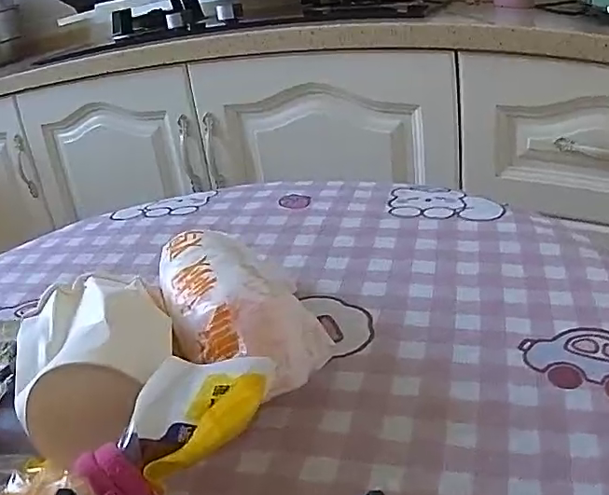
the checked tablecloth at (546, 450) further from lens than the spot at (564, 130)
Nope
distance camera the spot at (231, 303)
8.3 inches
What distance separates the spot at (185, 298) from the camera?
8.9 inches
